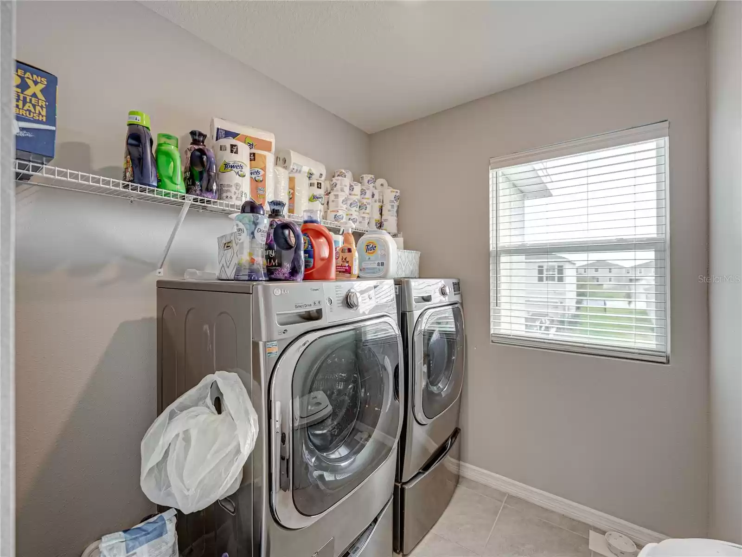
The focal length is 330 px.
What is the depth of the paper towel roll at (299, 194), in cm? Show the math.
Edges: (299, 173), (297, 216)
Actual span ≈ 24.8 cm
Span in the image = √((299 − 297)² + (216 − 173)²) = 43 px
Depth = focal length × actual span ÷ span in the image = 330 × 24.8 ÷ 43 = 190.3 cm
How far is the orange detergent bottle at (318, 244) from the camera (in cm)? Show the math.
Edges: (315, 210), (320, 280)
Actual span ≈ 31.7 cm
Span in the image = √((320 − 315)² + (280 − 210)²) = 70 px
Depth = focal length × actual span ÷ span in the image = 330 × 31.7 ÷ 70 = 149.4 cm
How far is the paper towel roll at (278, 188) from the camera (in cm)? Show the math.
Edges: (282, 167), (279, 200)
Actual span ≈ 18.1 cm
Span in the image = √((282 − 279)² + (200 − 167)²) = 33 px
Depth = focal length × actual span ÷ span in the image = 330 × 18.1 ÷ 33 = 181.0 cm
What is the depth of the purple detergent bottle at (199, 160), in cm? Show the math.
Edges: (198, 130), (200, 197)
Actual span ≈ 28.7 cm
Span in the image = √((200 − 198)² + (197 − 130)²) = 67 px
Depth = focal length × actual span ÷ span in the image = 330 × 28.7 ÷ 67 = 141.4 cm
